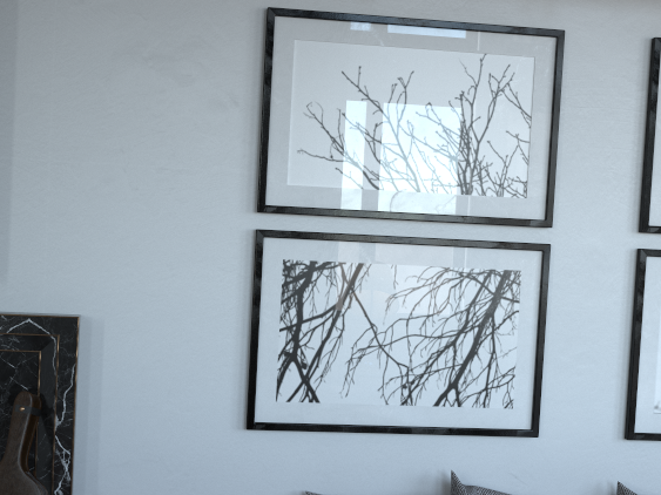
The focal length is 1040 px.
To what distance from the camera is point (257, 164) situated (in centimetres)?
269

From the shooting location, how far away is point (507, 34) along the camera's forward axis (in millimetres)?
2772

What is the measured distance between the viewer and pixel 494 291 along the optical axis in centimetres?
279

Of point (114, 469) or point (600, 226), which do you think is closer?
point (114, 469)

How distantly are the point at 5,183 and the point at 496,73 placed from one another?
1.30m

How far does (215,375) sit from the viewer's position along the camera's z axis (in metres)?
2.68

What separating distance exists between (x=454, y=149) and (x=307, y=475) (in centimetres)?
94

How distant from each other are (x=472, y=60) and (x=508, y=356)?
0.79 meters

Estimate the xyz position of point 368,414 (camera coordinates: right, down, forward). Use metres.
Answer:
(0.10, 0.44, 2.74)

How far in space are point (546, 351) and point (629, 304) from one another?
265 mm

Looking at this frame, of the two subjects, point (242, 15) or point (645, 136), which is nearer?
point (242, 15)

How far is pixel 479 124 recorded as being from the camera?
277cm

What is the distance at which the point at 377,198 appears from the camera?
2724mm

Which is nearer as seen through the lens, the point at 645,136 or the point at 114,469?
the point at 114,469

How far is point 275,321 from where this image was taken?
2.69 m

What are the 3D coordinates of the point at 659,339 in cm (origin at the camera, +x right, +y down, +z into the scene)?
(89, 25, 287)

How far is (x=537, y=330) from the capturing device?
281 cm

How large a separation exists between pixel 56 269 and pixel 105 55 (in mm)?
553

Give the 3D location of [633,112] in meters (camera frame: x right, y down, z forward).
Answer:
(0.81, -0.36, 2.86)

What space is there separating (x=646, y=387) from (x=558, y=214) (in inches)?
21.0

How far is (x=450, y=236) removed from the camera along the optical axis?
278 centimetres
